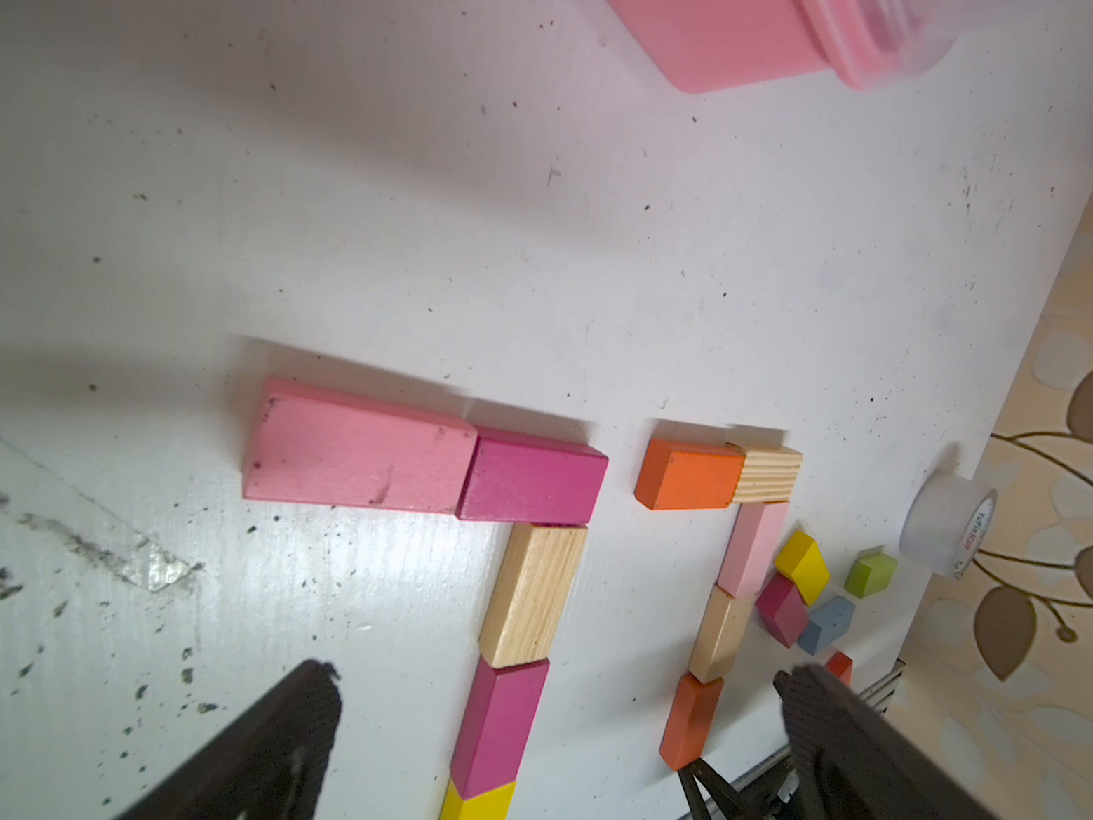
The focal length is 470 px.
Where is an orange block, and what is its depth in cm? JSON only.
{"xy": [690, 475], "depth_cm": 22.6}
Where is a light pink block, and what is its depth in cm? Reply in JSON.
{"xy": [760, 519], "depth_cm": 28.0}
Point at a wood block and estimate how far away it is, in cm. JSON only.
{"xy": [541, 559], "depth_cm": 18.9}
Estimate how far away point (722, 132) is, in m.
0.194
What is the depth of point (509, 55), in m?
0.139
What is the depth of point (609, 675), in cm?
26.4
